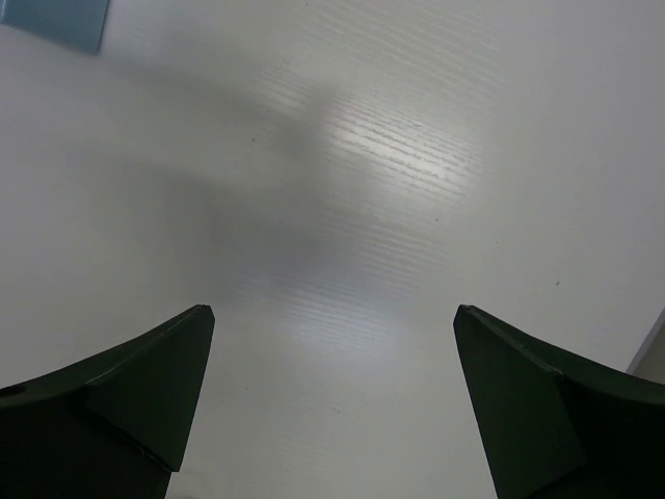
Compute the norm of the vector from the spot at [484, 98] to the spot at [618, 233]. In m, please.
Close to 0.127 metres.
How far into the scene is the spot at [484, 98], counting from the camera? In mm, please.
About 231 millimetres.
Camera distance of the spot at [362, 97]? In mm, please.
Roughly 226 millimetres.
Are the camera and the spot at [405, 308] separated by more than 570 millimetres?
no
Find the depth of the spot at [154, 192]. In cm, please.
Looks like 23.3 centimetres.
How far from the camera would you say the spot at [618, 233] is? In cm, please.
The depth is 26.1 centimetres.
